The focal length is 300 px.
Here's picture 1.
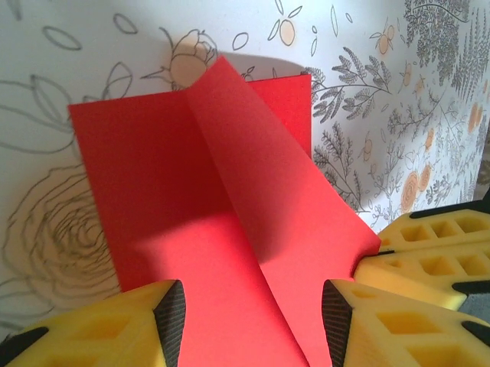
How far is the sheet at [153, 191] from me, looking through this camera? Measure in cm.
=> 8.9
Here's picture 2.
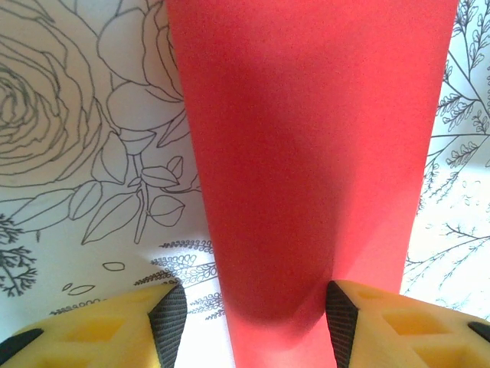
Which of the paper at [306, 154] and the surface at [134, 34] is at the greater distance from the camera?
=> paper at [306, 154]
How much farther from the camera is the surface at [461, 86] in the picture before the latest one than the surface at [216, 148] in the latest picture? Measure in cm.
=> 24.2
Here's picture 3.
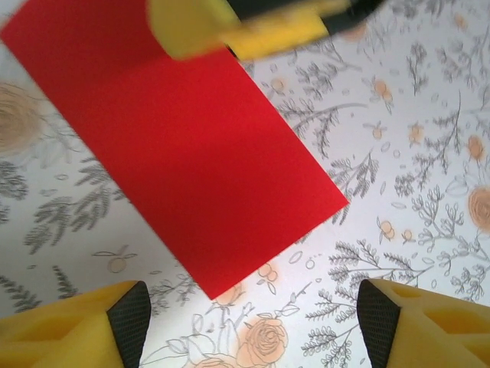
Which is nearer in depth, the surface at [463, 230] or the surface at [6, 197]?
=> surface at [6, 197]
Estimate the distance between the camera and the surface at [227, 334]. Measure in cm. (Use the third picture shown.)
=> 17.5
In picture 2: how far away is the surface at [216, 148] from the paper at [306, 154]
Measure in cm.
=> 2.6
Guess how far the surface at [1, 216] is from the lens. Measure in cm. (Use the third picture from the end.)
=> 6.6
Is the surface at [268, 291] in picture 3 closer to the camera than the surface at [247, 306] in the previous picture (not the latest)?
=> no
